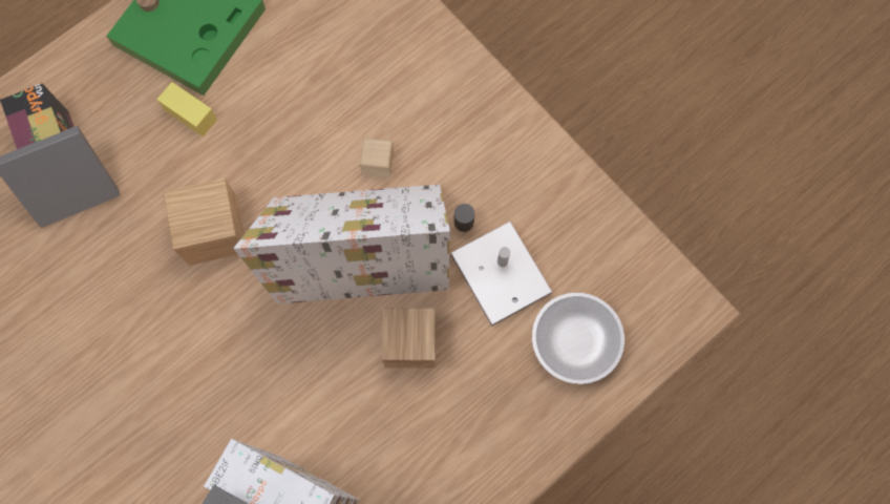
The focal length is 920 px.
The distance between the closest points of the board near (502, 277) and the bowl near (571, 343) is 0.5 in.
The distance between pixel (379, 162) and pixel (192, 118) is 7.2 in.
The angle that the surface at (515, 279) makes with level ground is 0 degrees.
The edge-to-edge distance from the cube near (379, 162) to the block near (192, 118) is 5.8 in.
